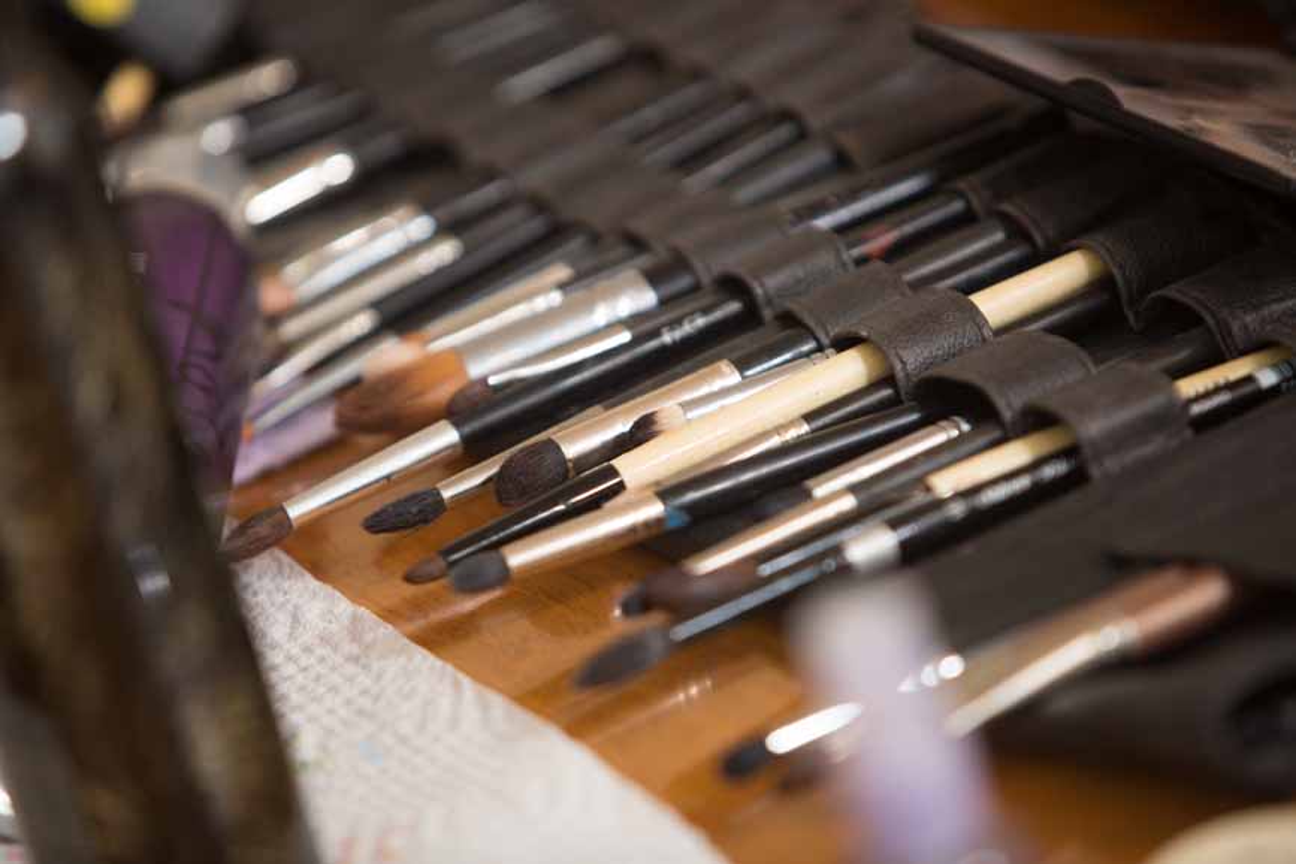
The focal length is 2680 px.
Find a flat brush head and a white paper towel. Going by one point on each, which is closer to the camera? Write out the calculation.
Flat brush head: pixel (402, 396), depth ~ 52.0 cm
White paper towel: pixel (432, 749), depth ~ 44.9 cm
Compare the depths: 44.9 < 52.0
Answer: white paper towel
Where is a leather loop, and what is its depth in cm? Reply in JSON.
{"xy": [1163, 245], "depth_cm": 50.5}
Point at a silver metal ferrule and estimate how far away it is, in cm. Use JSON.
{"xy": [559, 325], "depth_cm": 52.9}
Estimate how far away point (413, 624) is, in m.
0.480
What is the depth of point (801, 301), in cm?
51.2
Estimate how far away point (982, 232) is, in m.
0.525
